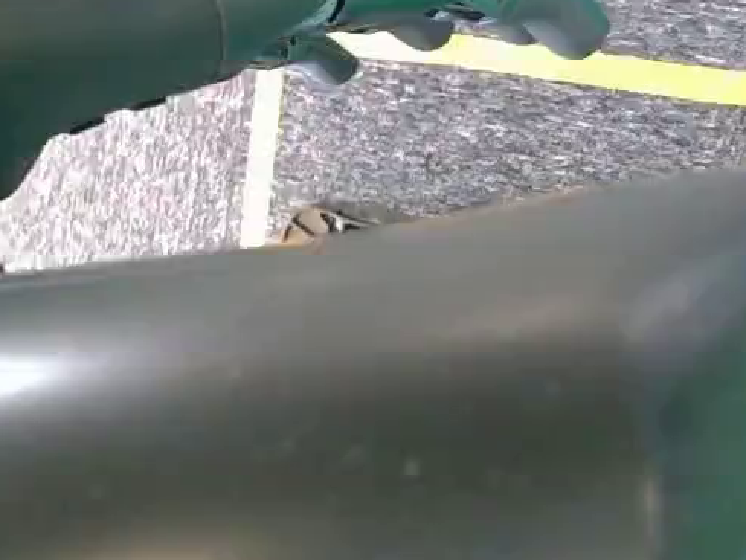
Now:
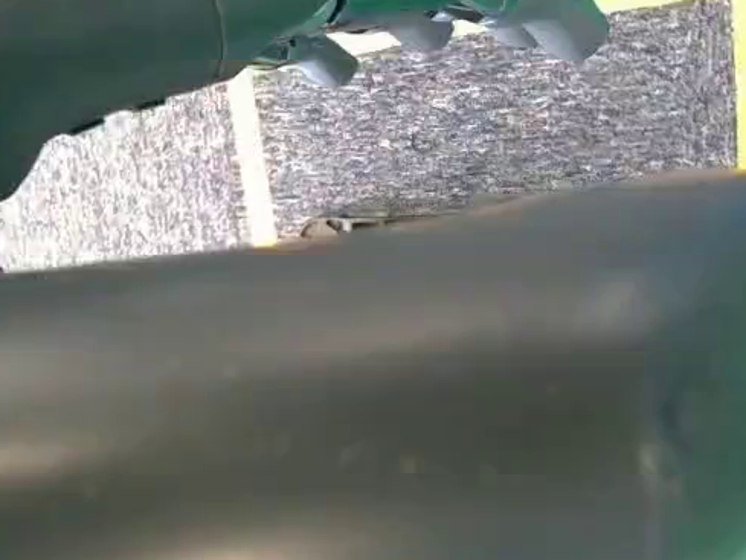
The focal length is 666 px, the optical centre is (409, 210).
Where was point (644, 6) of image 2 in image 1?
[687, 98]
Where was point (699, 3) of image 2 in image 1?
[740, 112]
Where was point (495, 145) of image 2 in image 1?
[505, 188]
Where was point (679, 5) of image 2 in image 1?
[721, 107]
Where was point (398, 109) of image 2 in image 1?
[422, 125]
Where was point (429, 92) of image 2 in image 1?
[456, 118]
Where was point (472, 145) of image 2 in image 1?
[482, 181]
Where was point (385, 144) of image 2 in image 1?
[399, 154]
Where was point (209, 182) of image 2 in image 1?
[217, 139]
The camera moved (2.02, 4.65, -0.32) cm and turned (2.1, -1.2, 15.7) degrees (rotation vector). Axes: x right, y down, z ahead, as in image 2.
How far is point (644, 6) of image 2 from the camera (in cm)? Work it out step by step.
In image 1: (687, 98)
Lens distortion: small
Corrected for the turn = (687, 98) rotated by (-2.1, 1.2, -15.7) degrees = (664, 49)
Shift in y = 49 − 6 = 43 px
Pixels from centre = 49 − 210 = -161 px
Depth = (focal length × move down − pixels from centre × move ahead) / shift = (666 × 4.65 − (-161) × (-0.32)) / 43 = (3096.9 − 51.52) / 43 = 3045.38 / 43 = 70.8 cm
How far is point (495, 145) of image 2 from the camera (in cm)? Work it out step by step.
In image 1: (505, 188)
Lens distortion: small
Corrected for the turn = (505, 188) rotated by (-2.1, 1.2, -15.7) degrees = (513, 185)
Shift in y = 185 − 145 = 40 px
Pixels from centre = 185 − 210 = -25 px
Depth = (focal length × move down − pixels from centre × move ahead) / shift = (666 × 4.65 − (-25) × (-0.32)) / 40 = (3096.9 − 8) / 40 = 3088.9 / 40 = 77.2 cm
